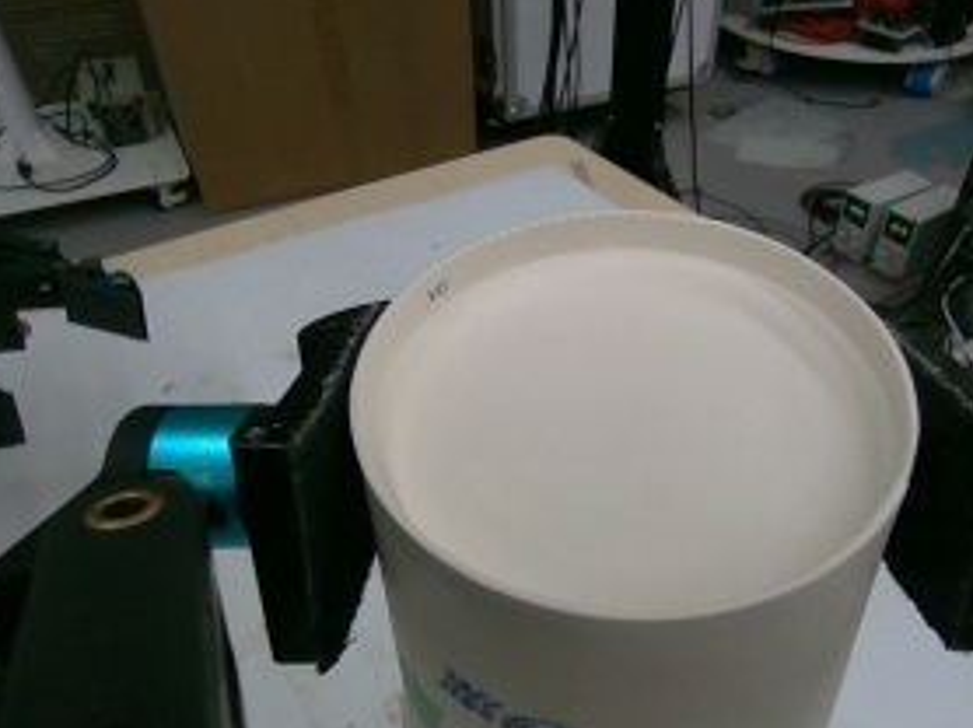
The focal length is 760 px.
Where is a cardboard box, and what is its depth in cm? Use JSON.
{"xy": [320, 75], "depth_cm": 182.5}
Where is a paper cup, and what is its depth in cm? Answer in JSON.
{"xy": [638, 425], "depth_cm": 8.2}
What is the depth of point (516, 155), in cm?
71.9
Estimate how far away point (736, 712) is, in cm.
7.7
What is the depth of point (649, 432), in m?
0.082
